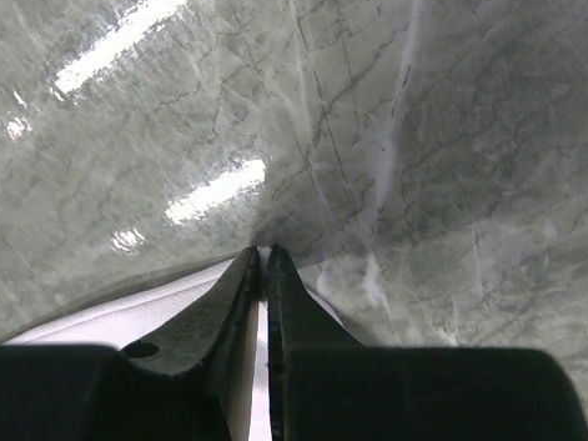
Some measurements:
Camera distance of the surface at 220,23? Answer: The range from the camera to the surface at 220,23 is 11.0 centimetres.
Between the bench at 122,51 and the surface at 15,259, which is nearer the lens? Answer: For the surface at 15,259 versus the bench at 122,51, closer to the camera is the bench at 122,51.
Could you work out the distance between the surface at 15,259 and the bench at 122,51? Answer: Measured point to point, the surface at 15,259 and the bench at 122,51 are 9.7 centimetres apart.
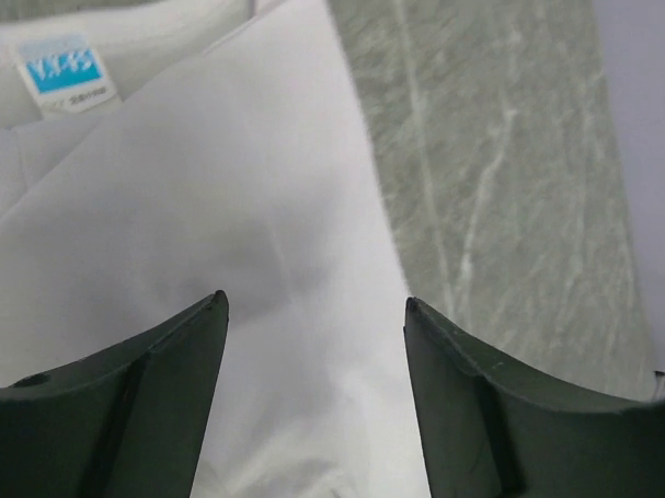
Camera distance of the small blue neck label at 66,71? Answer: The range from the camera to the small blue neck label at 66,71 is 14.6 centimetres.
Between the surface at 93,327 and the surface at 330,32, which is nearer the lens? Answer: For the surface at 330,32 versus the surface at 93,327, closer to the camera is the surface at 93,327.
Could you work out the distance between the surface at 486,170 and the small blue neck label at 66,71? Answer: Measured point to point, the surface at 486,170 and the small blue neck label at 66,71 are 27.6 centimetres apart.
